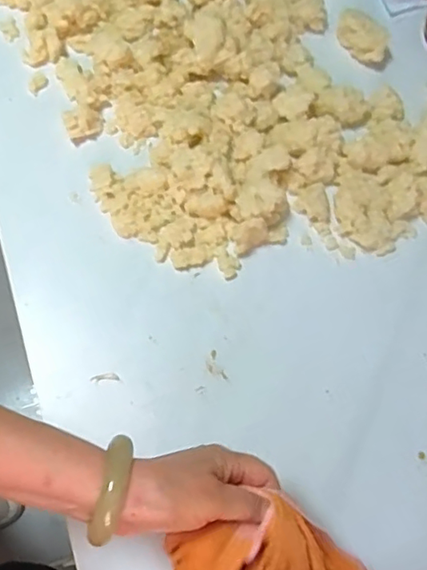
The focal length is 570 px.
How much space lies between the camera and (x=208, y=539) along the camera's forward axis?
1.242ft

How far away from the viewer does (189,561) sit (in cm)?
38.4

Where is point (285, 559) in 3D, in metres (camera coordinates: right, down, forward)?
(0.050, 0.191, 0.385)

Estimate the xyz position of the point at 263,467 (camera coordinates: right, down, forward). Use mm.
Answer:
(35, 133, 403)

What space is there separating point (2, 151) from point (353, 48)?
1.346 feet

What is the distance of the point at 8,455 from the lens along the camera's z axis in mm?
326

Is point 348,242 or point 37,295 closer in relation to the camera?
point 37,295

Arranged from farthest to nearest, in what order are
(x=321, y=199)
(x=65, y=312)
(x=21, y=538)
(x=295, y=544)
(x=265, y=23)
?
(x=21, y=538)
(x=265, y=23)
(x=321, y=199)
(x=65, y=312)
(x=295, y=544)

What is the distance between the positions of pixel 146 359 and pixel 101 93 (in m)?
0.30

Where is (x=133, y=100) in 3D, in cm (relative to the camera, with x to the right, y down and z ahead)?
(-8.8, -19.5, 62.5)

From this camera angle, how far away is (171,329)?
1.835 ft

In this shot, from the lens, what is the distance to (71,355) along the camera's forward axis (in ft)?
1.76

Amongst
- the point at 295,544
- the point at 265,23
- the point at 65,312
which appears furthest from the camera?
the point at 265,23

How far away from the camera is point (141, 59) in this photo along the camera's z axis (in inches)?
25.22

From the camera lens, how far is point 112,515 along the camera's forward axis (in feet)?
1.09

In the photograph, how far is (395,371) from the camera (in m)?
0.57

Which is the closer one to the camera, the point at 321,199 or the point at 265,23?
the point at 321,199

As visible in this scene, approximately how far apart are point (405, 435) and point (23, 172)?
0.47 metres

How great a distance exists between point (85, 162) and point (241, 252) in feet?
0.64

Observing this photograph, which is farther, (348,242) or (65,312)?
(348,242)

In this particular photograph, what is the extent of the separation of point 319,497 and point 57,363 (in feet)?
0.91

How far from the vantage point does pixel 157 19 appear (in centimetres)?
67.6

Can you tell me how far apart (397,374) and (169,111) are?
35.9cm
